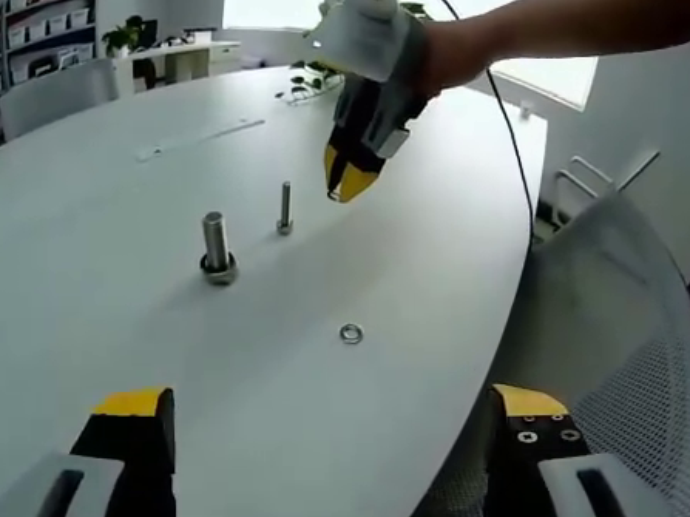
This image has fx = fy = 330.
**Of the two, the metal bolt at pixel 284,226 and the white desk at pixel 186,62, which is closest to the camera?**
the metal bolt

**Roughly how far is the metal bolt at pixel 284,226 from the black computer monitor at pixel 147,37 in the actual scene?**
384 centimeters

